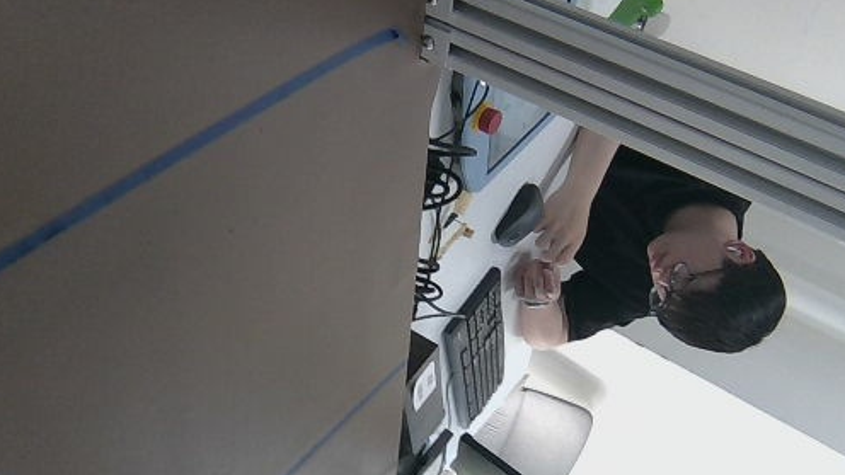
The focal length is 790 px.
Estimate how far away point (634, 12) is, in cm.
98.5
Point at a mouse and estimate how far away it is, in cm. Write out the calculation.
Pixel: (523, 215)
Endpoints: (504, 245), (539, 189)
Size in the image = √((539 - 504)² + (245 - 189)²) = 66 px
Real size ≈ 10.0 cm
Distance = focal length · real size / size in the image = 790 · 10.0 / 66 = 119.7 cm
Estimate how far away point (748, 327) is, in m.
1.37
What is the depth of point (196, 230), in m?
0.45
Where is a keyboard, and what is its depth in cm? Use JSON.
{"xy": [474, 346], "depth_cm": 134.0}
